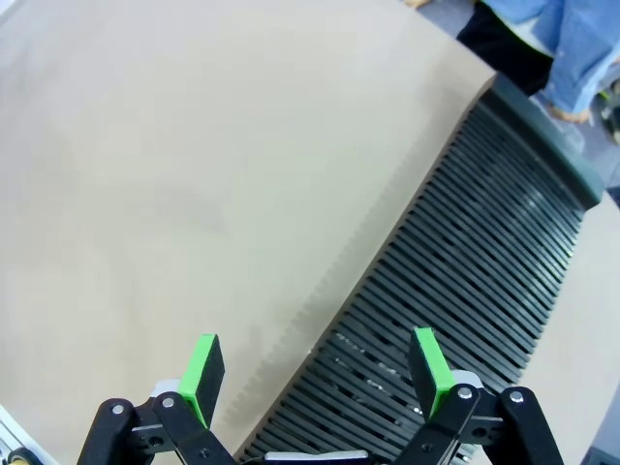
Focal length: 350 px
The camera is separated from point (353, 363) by 0.246 metres.
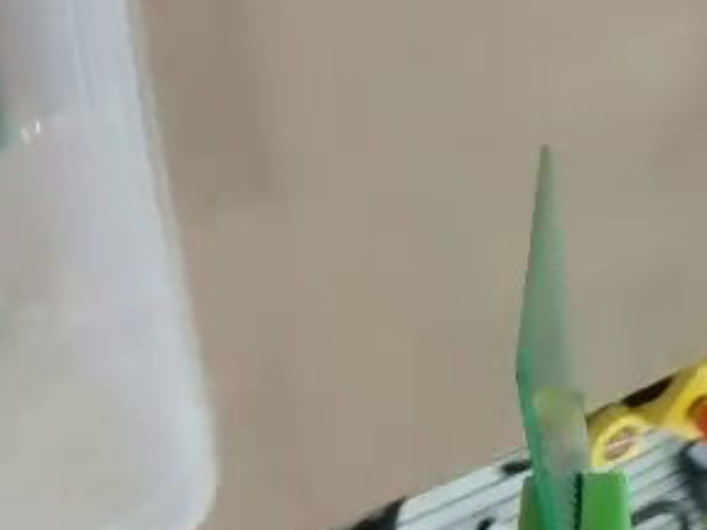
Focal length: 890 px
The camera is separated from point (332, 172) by 0.365 metres.
